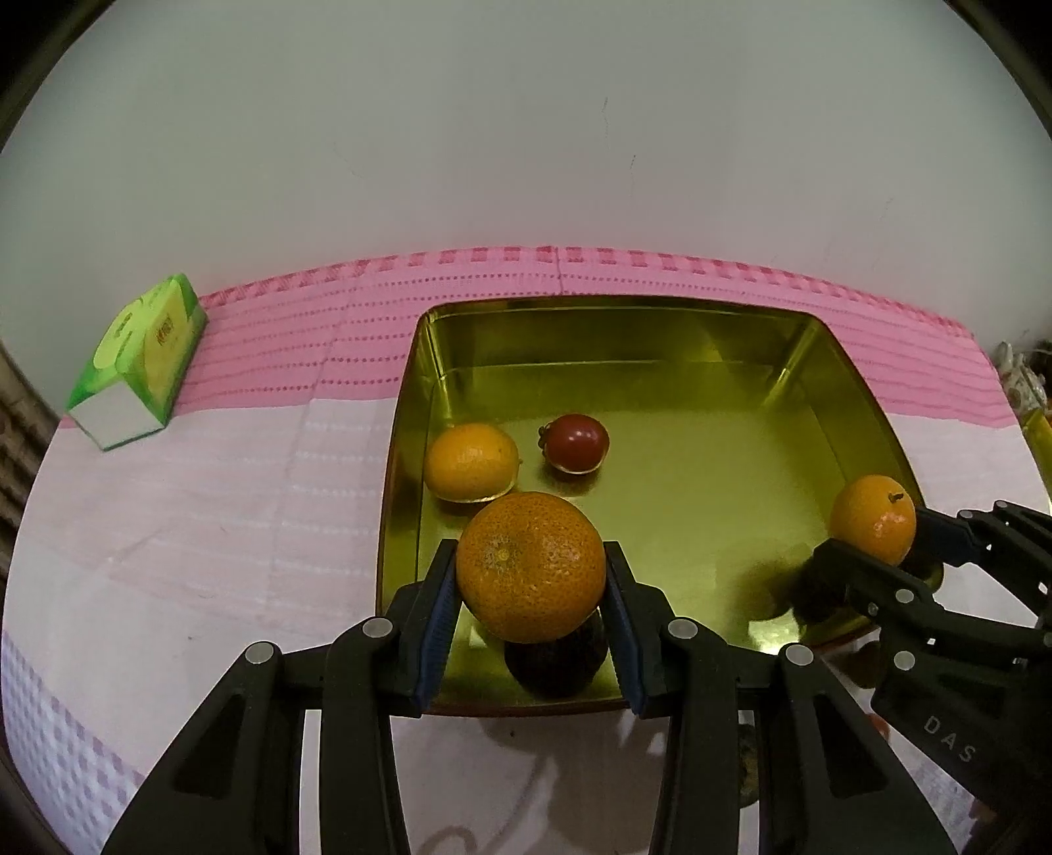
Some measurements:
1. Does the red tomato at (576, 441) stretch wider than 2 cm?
yep
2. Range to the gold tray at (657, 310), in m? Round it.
Roughly 0.20 m.
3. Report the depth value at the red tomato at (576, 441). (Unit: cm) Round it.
Estimated at 18 cm.
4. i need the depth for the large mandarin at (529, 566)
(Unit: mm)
Its depth is about 93 mm.
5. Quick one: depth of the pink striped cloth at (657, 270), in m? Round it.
About 0.29 m.
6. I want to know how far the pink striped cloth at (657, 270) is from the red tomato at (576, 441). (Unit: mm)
approx 195 mm
